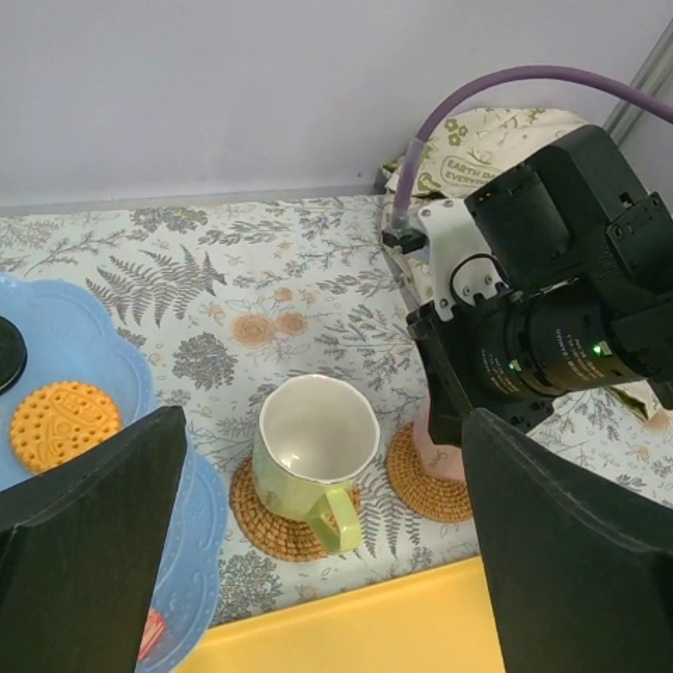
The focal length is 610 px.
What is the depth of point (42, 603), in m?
0.077
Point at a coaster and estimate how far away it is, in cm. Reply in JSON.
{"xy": [283, 539], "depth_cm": 47.6}
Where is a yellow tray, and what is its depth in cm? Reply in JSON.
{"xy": [407, 624], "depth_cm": 45.8}
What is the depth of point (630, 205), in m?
0.269
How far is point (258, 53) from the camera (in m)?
0.585
